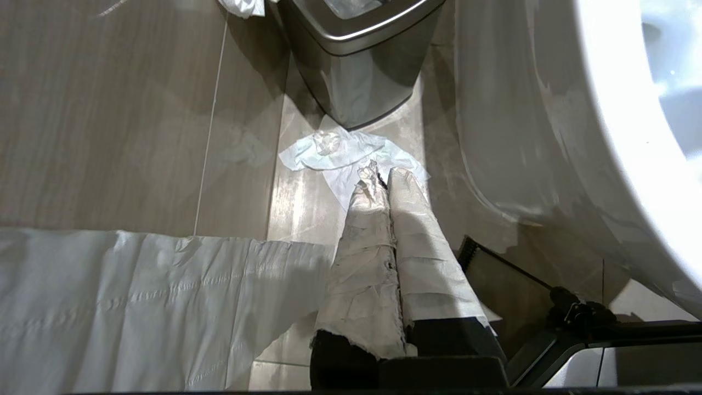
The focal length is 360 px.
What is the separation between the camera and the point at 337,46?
1.257 ft

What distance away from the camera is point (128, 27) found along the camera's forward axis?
245mm

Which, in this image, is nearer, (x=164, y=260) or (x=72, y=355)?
(x=72, y=355)

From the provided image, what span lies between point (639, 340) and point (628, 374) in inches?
1.60

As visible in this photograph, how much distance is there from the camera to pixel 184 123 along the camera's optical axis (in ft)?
1.106

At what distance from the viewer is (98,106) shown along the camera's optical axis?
0.741ft

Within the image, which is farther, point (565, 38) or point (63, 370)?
point (565, 38)

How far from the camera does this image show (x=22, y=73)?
175 millimetres

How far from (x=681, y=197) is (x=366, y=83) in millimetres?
372

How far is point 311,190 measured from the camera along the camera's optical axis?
65.6cm

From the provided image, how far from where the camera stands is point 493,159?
58.2 centimetres

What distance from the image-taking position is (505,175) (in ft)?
1.863

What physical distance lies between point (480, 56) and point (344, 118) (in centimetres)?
24.5

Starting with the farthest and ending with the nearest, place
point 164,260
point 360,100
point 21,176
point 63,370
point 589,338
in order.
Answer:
point 360,100 → point 589,338 → point 21,176 → point 164,260 → point 63,370

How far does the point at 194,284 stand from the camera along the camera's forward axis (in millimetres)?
164

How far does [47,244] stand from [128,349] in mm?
53

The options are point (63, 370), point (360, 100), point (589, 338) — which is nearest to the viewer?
point (63, 370)

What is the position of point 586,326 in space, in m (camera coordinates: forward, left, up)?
(0.436, -0.287, -0.153)

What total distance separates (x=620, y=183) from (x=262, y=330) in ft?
0.920

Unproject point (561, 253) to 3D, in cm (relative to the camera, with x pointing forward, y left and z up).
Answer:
(63.2, -37.0, -9.0)

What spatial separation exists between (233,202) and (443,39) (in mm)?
513

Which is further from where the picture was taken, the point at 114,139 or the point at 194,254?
the point at 114,139

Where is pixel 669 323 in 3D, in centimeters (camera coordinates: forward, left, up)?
(42.0, -37.4, -14.3)
